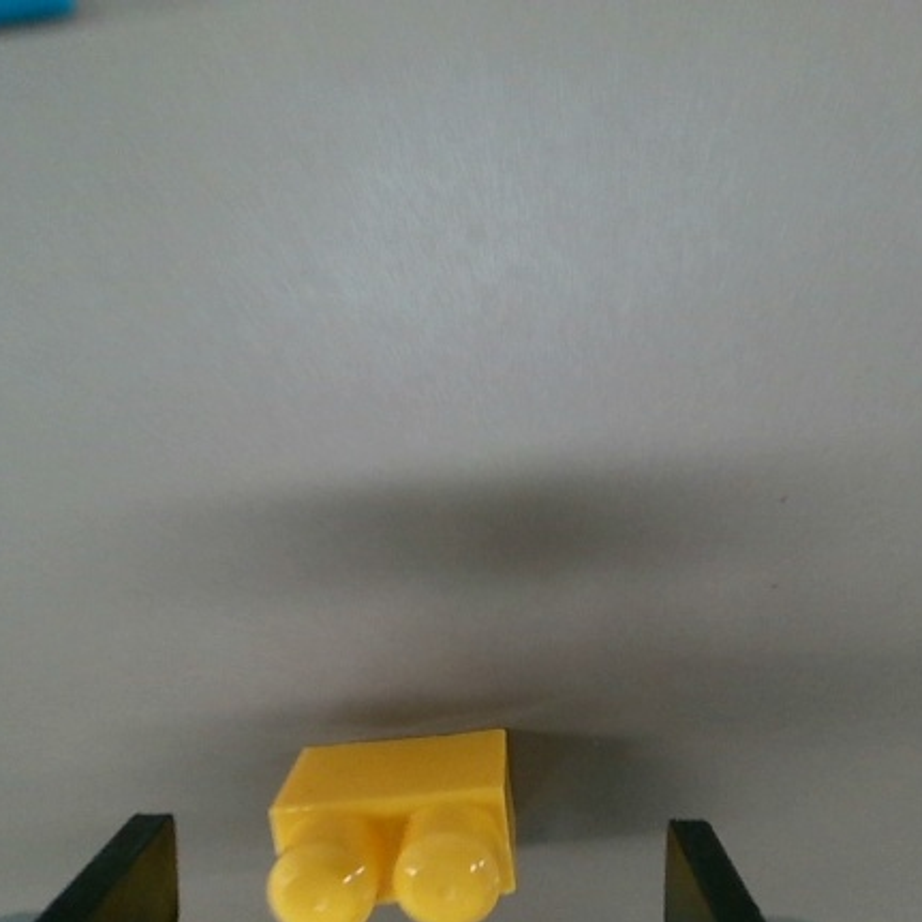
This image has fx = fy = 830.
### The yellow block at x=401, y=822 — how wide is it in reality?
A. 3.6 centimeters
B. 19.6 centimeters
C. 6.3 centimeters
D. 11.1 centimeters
C.

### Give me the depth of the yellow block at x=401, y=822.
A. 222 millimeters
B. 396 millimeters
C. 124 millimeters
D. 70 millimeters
A.

